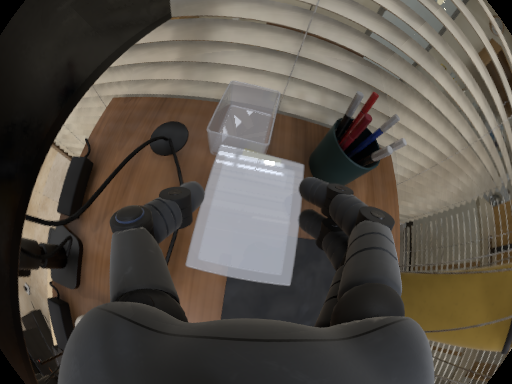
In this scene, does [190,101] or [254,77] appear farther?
[190,101]

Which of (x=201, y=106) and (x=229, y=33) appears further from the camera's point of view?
(x=201, y=106)

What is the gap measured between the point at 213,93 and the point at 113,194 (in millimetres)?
263

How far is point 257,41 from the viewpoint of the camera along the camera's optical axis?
0.657 ft

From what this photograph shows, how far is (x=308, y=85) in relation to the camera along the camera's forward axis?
11.15 inches

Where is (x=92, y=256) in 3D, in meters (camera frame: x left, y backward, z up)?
(0.265, -0.194, -0.105)

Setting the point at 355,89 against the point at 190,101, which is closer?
the point at 355,89

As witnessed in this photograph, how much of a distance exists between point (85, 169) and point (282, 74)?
376 millimetres

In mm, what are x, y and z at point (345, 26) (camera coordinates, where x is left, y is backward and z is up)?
(-130, -160, 240)

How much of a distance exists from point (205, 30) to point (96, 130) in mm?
291

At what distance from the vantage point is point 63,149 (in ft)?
2.063

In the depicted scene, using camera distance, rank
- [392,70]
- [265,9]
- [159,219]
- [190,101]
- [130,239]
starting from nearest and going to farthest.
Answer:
[130,239], [159,219], [265,9], [392,70], [190,101]

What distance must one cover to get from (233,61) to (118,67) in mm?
271

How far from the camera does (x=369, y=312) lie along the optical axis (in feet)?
0.111

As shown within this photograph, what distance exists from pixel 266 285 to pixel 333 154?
0.200 meters

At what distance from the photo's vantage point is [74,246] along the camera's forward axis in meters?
0.181

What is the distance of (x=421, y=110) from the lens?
228mm

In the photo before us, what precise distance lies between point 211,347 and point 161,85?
16.64 inches

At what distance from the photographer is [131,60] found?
0.220m

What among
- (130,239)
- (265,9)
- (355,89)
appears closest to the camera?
(130,239)

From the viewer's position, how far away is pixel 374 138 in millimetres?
218

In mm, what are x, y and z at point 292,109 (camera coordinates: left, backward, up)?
(-73, -331, 165)

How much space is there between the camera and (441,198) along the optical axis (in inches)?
20.98
